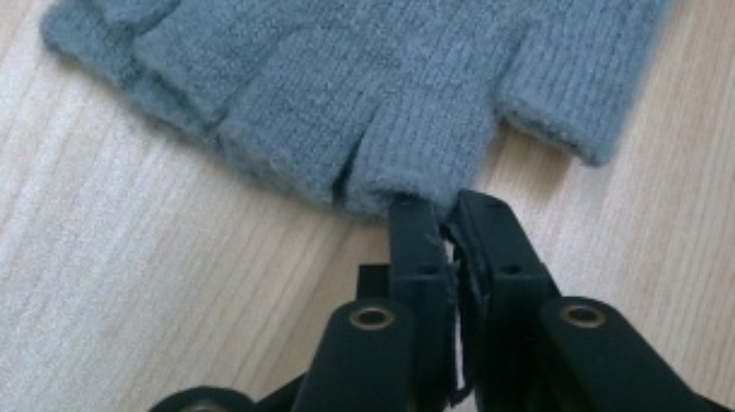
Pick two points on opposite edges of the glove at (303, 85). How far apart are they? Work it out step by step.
True size ≈ 10.8 cm
Edge pixels: (116, 85), (637, 85)
Size in pixels = 637 - 116 = 521 px
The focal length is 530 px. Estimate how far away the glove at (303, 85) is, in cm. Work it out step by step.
Distance from the camera = focal length * true size / size in pixels = 530 * 10.8 / 521 = 11.0 cm
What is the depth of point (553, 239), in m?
0.122
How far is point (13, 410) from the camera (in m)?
0.097
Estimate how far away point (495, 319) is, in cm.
7.9
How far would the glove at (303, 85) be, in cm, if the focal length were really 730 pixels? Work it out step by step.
Distance from the camera = focal length * true size / size in pixels = 730 * 10.8 / 521 = 15.1 cm
